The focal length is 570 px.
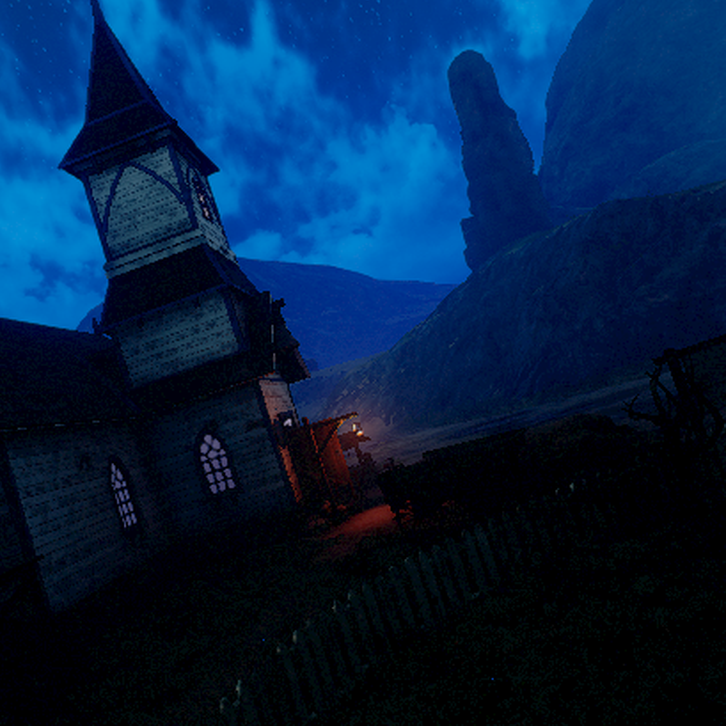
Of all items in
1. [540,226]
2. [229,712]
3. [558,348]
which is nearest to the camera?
[229,712]

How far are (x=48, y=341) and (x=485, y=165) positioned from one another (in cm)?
6523

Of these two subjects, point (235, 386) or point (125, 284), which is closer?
point (235, 386)

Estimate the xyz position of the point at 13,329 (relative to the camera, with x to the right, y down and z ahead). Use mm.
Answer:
(-12266, -1168, 19566)

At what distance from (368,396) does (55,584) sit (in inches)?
2061

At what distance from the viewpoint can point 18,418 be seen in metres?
11.9

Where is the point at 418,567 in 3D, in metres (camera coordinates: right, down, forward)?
(0.73, 2.72, 7.51)

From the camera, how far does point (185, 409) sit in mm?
17341

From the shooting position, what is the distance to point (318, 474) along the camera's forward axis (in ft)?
59.1

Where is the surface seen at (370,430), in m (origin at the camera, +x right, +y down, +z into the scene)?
(0.68, 6.69, 55.73)

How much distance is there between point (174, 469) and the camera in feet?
56.6

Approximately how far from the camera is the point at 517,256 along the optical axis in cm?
5814

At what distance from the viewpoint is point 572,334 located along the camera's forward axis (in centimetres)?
4071

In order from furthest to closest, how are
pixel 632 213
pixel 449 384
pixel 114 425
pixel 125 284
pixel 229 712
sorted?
pixel 449 384 → pixel 632 213 → pixel 125 284 → pixel 114 425 → pixel 229 712

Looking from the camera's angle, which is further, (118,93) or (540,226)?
(540,226)

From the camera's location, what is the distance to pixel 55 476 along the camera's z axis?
12867mm

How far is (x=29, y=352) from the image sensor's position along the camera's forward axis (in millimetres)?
17567

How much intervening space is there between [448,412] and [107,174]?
36834mm

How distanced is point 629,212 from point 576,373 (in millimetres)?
15396

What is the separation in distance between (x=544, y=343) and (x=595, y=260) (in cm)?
732

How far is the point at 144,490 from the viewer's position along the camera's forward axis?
1648cm

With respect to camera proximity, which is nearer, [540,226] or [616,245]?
[616,245]

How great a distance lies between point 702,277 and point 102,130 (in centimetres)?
3386
